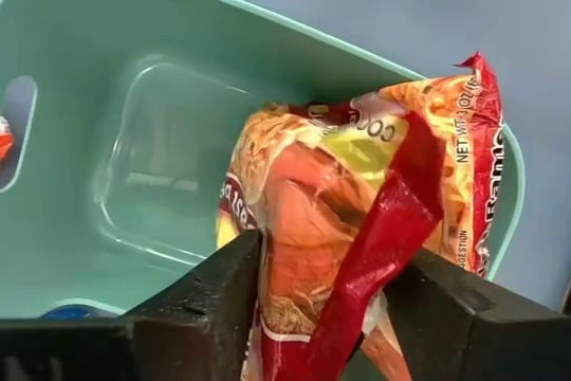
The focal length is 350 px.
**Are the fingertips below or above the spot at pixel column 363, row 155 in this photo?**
below

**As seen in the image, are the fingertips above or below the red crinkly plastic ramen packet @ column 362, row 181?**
below

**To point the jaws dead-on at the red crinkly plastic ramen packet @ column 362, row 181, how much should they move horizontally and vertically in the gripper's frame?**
0.7 centimetres to the right, 2.8 centimetres up

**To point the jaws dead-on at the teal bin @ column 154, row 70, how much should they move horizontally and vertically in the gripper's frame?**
8.9 centimetres to the left, 4.9 centimetres up

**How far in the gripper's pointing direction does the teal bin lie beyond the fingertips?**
11.7 centimetres

